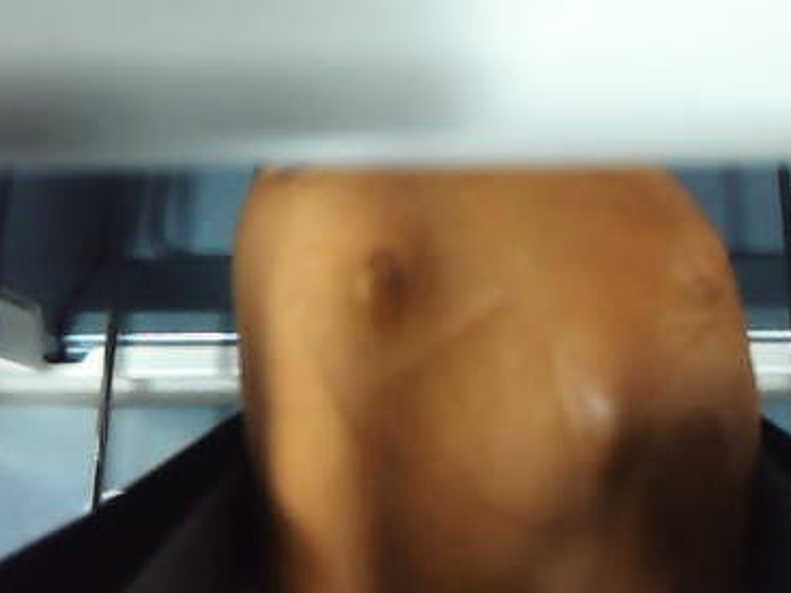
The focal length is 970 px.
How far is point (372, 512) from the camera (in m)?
0.09
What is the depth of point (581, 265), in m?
0.09
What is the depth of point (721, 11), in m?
0.06
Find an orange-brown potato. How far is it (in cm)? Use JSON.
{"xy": [497, 372], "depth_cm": 9.2}
